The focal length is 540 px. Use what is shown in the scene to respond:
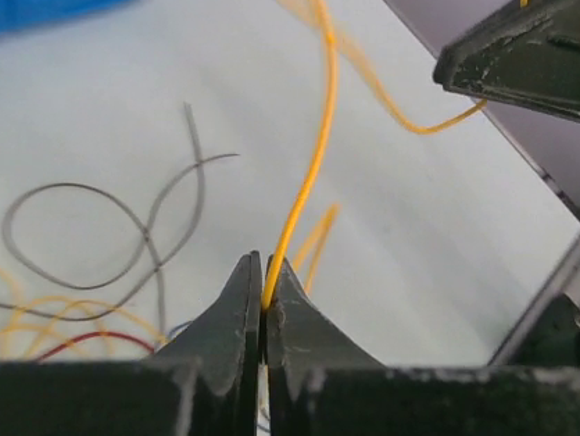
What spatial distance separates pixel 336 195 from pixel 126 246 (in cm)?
22.0

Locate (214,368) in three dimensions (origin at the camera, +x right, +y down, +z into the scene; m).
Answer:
(-0.011, 0.021, 0.076)

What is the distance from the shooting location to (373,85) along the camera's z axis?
65.3 centimetres

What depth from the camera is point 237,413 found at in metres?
0.05

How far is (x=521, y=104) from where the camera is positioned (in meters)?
0.19

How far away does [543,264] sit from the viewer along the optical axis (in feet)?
2.11

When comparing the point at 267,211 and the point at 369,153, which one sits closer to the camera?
the point at 267,211

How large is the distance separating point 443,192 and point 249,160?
23.7 cm

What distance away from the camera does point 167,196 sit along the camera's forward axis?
0.47 metres

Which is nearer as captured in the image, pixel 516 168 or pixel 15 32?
pixel 15 32

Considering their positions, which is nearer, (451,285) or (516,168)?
(451,285)

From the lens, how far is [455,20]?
762 mm

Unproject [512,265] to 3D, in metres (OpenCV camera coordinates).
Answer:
(0.250, 0.054, 0.620)

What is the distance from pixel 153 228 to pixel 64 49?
194 millimetres

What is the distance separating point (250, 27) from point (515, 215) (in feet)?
1.26

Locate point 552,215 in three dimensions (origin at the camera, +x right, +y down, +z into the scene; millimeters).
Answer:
(331, -3, 692)

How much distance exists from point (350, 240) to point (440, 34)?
1.355 feet

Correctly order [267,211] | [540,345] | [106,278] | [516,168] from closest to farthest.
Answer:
[106,278] < [267,211] < [540,345] < [516,168]

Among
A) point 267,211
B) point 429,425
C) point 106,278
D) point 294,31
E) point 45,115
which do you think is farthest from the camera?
point 294,31

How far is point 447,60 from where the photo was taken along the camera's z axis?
0.18 meters

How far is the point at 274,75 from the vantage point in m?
0.59

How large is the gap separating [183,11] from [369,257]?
0.33 meters

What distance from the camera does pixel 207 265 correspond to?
0.46 meters
